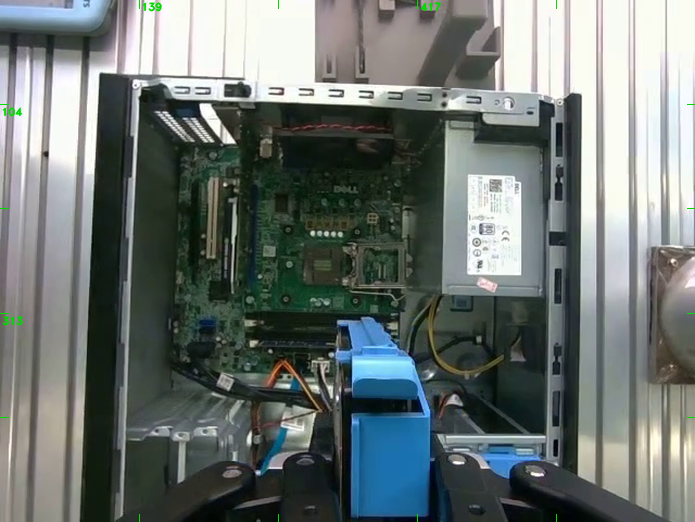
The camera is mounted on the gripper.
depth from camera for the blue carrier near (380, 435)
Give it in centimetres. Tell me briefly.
The camera is 11.2 cm from the blue carrier near (380, 435).
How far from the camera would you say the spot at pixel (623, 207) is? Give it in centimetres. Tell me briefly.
The depth is 50.0 cm.
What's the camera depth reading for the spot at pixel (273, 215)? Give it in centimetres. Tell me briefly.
About 46.9 cm from the camera.
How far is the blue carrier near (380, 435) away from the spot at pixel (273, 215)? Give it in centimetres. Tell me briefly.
The distance is about 38.1 cm.
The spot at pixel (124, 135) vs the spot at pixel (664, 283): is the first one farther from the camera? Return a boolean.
false
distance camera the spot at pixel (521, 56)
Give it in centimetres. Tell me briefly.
Approximately 50.3 cm.
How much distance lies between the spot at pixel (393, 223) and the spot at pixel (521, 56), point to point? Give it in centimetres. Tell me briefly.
It's about 25.6 cm.
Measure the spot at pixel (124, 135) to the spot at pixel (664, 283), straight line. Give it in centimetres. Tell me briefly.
About 56.8 cm apart.
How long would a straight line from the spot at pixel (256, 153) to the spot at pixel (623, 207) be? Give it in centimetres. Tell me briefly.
Best guess: 42.7 cm.
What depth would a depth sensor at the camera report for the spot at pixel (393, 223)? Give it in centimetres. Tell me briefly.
47.1 cm, roughly.
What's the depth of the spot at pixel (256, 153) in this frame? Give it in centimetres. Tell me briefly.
Approximately 46.3 cm.
